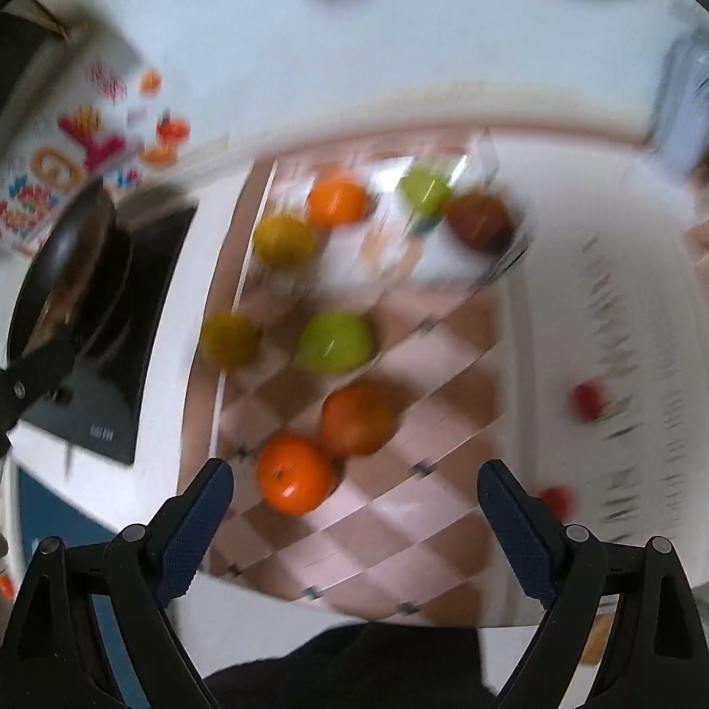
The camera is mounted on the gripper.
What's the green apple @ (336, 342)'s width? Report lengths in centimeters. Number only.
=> 6.0
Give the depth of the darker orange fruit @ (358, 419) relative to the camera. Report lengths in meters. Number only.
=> 0.228
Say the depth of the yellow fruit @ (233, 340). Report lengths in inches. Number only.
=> 11.4
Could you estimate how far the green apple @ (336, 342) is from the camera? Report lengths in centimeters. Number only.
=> 25.3
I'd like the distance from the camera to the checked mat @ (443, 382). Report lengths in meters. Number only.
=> 0.267
